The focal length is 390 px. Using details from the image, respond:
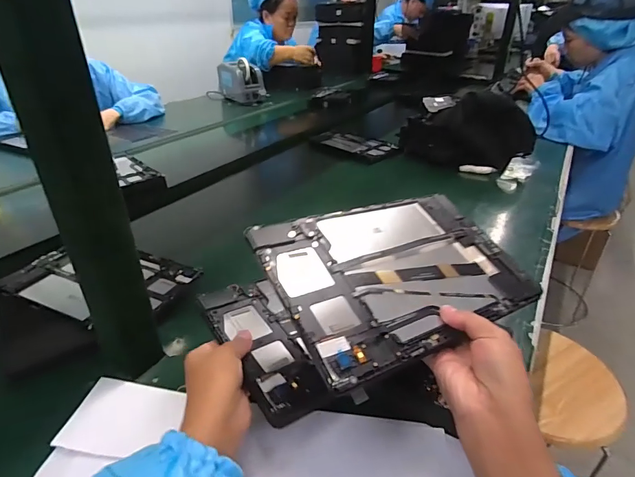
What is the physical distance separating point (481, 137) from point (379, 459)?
0.78 m

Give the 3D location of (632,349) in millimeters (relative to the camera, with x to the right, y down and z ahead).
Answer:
(1149, 405, 1433)

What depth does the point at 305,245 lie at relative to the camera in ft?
1.08

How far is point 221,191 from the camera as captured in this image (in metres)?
0.78

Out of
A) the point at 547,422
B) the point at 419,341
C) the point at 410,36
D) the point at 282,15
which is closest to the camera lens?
the point at 419,341

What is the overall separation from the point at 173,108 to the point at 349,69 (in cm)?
96.9

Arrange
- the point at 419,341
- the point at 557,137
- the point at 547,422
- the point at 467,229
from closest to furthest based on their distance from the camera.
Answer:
the point at 419,341 < the point at 467,229 < the point at 547,422 < the point at 557,137

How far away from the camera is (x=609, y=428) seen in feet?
2.36

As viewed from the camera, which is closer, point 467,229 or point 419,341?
point 419,341

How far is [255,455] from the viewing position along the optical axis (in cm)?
34.2

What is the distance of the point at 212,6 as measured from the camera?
2.43 meters

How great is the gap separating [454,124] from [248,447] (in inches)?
31.68

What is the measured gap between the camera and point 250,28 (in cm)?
177.7

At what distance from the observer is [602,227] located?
141.5 cm

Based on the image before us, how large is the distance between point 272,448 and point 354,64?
6.811 ft

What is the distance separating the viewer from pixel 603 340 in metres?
1.52

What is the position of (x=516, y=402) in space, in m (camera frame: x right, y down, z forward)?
(0.123, 0.101, 0.244)

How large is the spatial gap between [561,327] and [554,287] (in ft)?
0.54

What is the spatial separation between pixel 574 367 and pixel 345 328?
0.79 meters

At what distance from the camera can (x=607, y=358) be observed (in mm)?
1493

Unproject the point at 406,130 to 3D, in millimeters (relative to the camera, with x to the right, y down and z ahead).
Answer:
(234, -284, 1037)

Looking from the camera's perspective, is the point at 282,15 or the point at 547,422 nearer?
the point at 547,422

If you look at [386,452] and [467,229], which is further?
[467,229]
